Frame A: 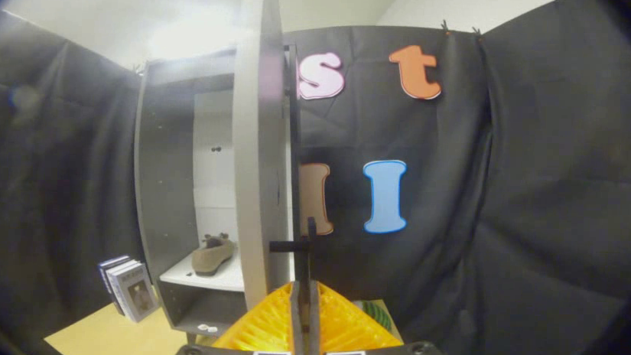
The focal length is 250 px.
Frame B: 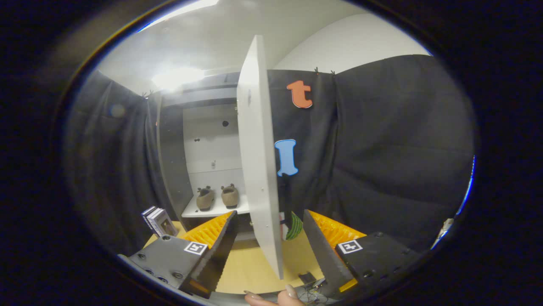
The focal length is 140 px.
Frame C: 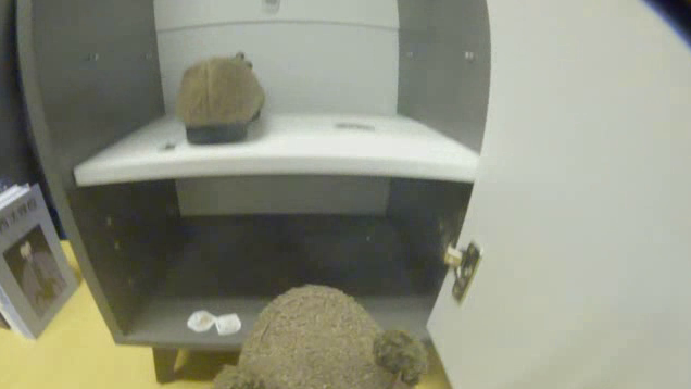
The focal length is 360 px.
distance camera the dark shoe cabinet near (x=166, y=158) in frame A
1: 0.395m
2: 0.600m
2: 0.600m
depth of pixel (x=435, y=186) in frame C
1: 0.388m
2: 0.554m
1: 0.388m
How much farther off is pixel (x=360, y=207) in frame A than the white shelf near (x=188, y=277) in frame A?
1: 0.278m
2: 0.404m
2: 0.404m
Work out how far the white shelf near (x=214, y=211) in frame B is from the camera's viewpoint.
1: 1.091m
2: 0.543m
2: 0.543m
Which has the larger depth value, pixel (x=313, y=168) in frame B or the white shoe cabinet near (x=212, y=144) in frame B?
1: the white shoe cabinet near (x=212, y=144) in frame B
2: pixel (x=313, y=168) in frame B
2: pixel (x=313, y=168) in frame B
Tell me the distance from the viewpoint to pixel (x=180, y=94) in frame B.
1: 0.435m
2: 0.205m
1: 0.435m
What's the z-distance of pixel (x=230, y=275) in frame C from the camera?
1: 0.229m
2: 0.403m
2: 0.403m
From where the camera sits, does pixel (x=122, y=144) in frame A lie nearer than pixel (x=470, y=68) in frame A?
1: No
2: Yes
1: No
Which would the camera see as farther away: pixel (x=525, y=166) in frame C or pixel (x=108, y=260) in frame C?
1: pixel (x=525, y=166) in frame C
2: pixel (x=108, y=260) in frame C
2: pixel (x=108, y=260) in frame C
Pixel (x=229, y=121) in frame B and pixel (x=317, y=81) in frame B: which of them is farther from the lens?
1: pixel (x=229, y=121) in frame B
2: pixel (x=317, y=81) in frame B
2: pixel (x=317, y=81) in frame B
